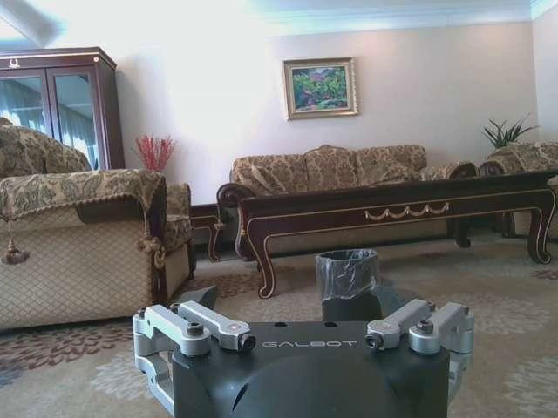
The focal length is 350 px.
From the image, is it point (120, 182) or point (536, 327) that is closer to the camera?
point (536, 327)

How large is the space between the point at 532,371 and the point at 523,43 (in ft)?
14.734

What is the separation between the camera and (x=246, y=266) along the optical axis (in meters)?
2.606

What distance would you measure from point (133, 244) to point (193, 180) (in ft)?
7.414

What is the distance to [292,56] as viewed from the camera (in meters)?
3.743

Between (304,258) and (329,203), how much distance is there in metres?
1.138

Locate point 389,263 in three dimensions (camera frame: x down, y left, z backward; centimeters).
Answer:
(32.3, -71.0, -223.1)

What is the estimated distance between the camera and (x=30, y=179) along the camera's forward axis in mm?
1303

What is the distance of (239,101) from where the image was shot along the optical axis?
371.0cm

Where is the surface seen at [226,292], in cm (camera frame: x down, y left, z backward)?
(43.6, 29.9, -190.8)

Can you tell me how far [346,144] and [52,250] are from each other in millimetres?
3070

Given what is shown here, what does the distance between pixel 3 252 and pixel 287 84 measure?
3.083m

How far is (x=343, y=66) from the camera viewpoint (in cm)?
377.4

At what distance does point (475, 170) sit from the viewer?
2.831m

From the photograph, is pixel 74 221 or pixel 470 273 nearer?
pixel 74 221

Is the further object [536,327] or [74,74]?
[74,74]

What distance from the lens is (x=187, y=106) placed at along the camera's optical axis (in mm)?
3667

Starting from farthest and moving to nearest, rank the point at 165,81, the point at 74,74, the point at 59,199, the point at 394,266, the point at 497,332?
the point at 165,81 → the point at 74,74 → the point at 394,266 → the point at 59,199 → the point at 497,332

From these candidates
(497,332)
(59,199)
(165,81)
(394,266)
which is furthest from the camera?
(165,81)

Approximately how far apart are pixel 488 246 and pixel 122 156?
135.57 inches

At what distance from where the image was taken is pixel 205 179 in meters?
3.699

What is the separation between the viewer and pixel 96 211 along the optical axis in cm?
131.6

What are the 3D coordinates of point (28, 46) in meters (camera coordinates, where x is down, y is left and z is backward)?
(-1.711, 2.570, -3.479)
